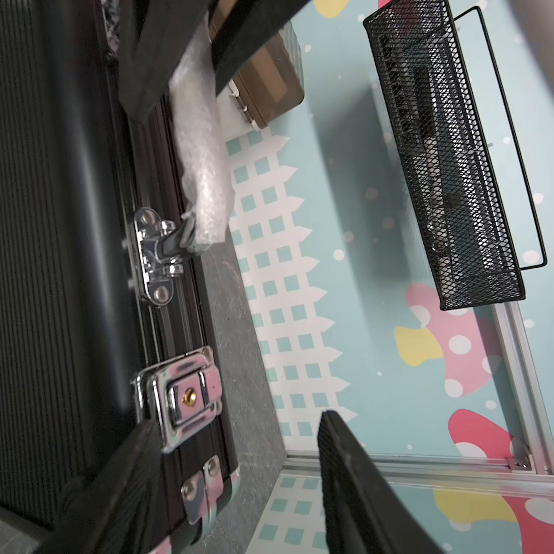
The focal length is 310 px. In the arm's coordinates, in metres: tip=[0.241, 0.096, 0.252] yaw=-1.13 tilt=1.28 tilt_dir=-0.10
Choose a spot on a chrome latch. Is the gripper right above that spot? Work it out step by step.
Chrome latch: at (180, 385)
Spot straight below the gripper: (9, 444)
Error right in the image ≈ 0.001 m
Error up in the image ≈ 0.018 m
Image right, in the arm's axes = (cos(yaw), sin(yaw)) = (cos(-1.13), sin(-1.13)) = (0.427, -0.904)
Image up, in the arm's axes = (-sin(yaw), cos(yaw)) = (0.904, 0.427)
Move = error right * image right + error up * image up = 0.001 * (0.427, -0.904) + 0.018 * (0.904, 0.427) = (0.017, 0.007) m
New position = tip + move = (0.241, 0.096) + (0.017, 0.007) = (0.258, 0.103) m
Length of the move = sqrt(0.017^2 + 0.007^2) = 0.018 m
Lined up (within 0.02 m)? 0.018 < 0.02, so yes
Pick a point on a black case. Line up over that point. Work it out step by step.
Black case: at (42, 170)
Spot straight below the gripper: (9, 444)
Error right in the image ≈ -0.052 m (measured parallel to the ground, though from here the point appears right of the landing spot)
Error up in the image ≈ 0.091 m
Image right, in the arm's axes = (cos(yaw), sin(yaw)) = (cos(-1.13), sin(-1.13)) = (0.427, -0.904)
Image up, in the arm's axes = (-sin(yaw), cos(yaw)) = (0.904, 0.427)
Move = error right * image right + error up * image up = -0.052 * (0.427, -0.904) + 0.091 * (0.904, 0.427) = (0.060, 0.086) m
New position = tip + move = (0.241, 0.096) + (0.060, 0.086) = (0.301, 0.182) m
Length of the move = sqrt(0.060^2 + 0.086^2) = 0.105 m
Lined up before moving (within 0.02 m)? 0.105 >= 0.02, so no
